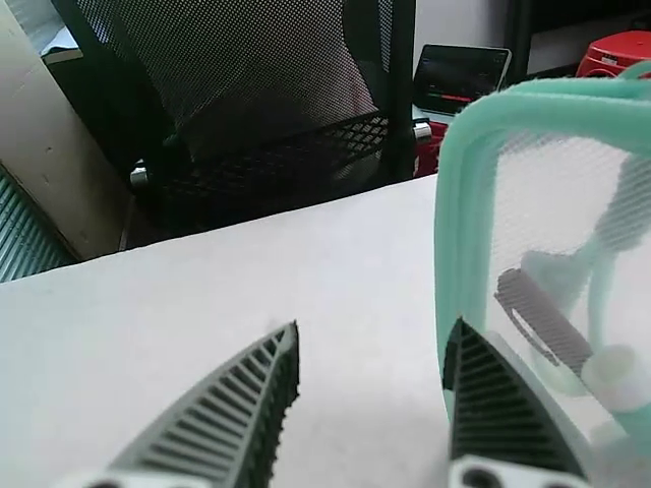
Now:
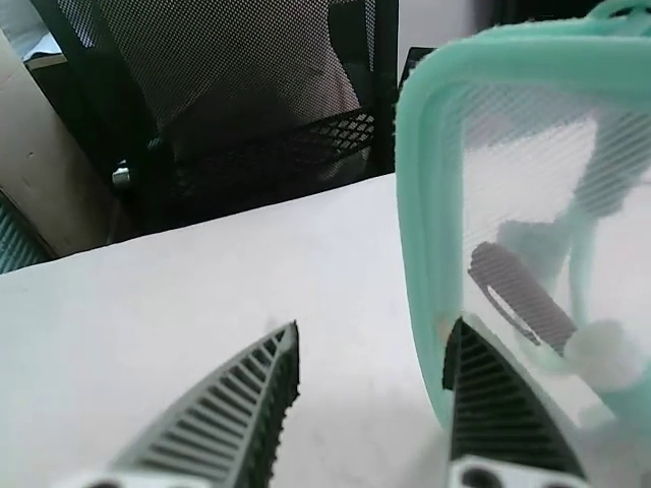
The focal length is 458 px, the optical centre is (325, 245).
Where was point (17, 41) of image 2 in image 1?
[35, 34]
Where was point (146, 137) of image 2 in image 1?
[163, 135]
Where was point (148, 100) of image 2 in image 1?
[165, 100]
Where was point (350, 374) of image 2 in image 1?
[365, 380]
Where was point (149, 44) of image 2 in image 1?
[167, 45]
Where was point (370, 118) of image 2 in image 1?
[385, 121]
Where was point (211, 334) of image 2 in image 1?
[229, 337]
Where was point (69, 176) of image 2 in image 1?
[85, 171]
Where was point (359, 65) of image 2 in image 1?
[374, 65]
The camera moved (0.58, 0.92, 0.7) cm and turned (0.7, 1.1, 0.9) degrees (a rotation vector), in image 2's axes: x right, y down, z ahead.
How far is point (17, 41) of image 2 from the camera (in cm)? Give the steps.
Same point in image 1: (35, 34)
Lens distortion: small
Corrected for the turn = (35, 34) rotated by (-0.7, -1.1, -0.9) degrees = (21, 43)
Shift in x = 21 − 17 = 4 px, too small to triangulate
Estimated depth ≈ 132.3 cm
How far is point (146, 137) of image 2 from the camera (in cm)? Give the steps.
Same point in image 1: (163, 135)
Lens distortion: small
Corrected for the turn = (163, 135) rotated by (-0.7, -1.1, -0.9) degrees = (152, 143)
Shift in x = 152 − 146 = 6 px, too small to triangulate
Estimated depth ≈ 70.2 cm
